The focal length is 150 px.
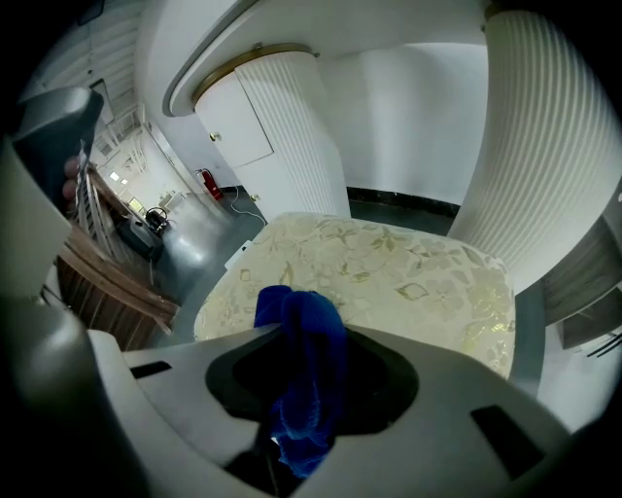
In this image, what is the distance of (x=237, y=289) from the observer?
0.16 meters

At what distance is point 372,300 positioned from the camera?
11.2 centimetres

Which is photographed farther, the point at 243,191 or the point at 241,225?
the point at 243,191

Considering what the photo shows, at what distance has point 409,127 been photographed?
426 millimetres

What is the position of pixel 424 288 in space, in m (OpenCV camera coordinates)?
(0.093, 0.032, 0.103)

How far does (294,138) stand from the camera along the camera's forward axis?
32.6 cm

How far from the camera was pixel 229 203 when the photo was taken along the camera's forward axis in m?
1.53

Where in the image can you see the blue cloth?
[302, 389]

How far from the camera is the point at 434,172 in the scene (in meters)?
0.50

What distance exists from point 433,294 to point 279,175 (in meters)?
0.43

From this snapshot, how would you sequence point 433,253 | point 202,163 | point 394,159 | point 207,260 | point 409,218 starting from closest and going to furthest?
point 433,253 → point 394,159 → point 409,218 → point 207,260 → point 202,163

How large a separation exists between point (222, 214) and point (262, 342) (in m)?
1.72

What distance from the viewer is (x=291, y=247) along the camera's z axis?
178mm

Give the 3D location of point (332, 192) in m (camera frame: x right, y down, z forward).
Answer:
(0.072, -0.208, 0.504)

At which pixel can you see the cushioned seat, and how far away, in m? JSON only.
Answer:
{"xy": [389, 273], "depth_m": 0.121}

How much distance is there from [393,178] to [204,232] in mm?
1699

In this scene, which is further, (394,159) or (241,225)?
(241,225)

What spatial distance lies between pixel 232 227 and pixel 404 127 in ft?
4.39

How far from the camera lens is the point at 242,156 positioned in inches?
13.72
